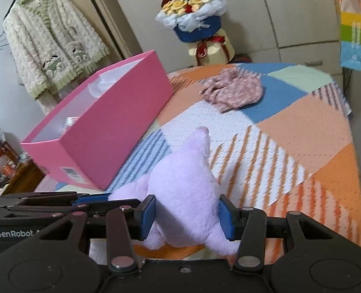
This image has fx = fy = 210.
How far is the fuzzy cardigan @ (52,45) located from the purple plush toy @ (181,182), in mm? They're about 1223 millimetres apart.
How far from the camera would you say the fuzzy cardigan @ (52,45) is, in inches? 36.9 inches from the camera.
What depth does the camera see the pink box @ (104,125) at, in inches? The camera is 12.2 inches from the pink box @ (104,125).
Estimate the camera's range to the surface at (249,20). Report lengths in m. Roughly 0.848 metres.
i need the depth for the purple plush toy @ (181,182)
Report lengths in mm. Its depth is about 137 millimetres.
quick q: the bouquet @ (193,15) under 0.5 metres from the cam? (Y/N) N.
